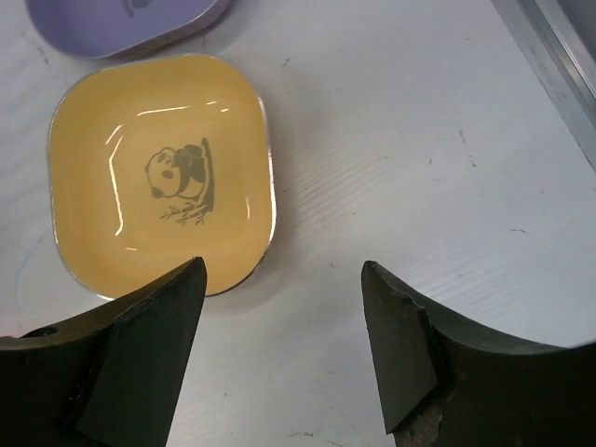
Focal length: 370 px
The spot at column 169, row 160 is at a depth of 25.0 cm.
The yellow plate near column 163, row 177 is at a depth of 25.1 cm.
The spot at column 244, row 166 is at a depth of 23.8 cm.
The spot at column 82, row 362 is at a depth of 6.5 cm.
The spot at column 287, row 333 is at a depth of 23.9 cm.
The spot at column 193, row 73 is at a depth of 22.2 cm.
